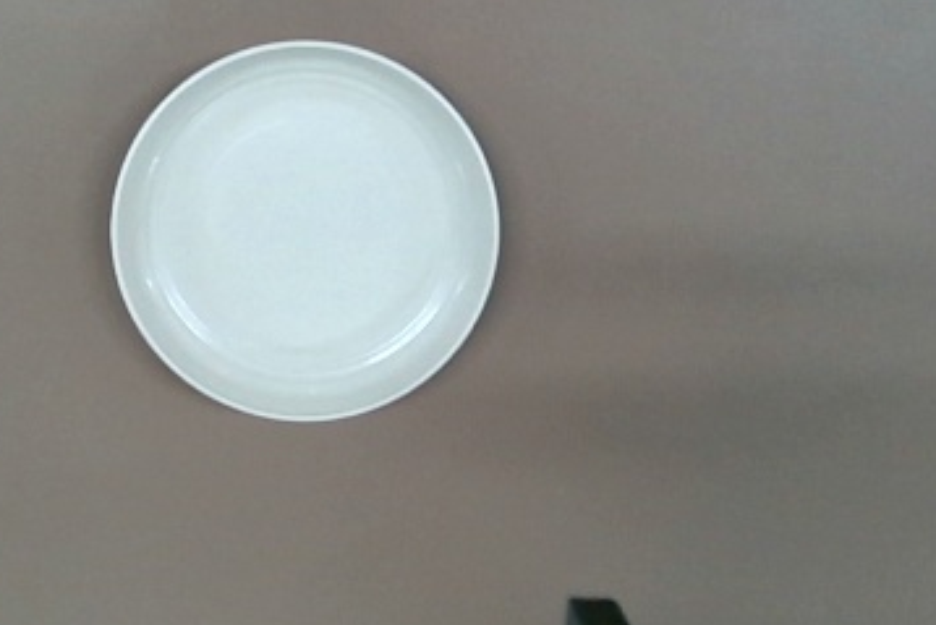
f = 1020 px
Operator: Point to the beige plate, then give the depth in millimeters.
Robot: x=304, y=228, 538 millimeters
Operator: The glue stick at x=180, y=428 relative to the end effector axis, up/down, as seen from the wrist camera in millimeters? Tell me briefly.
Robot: No glue stick in view, so I can't say.
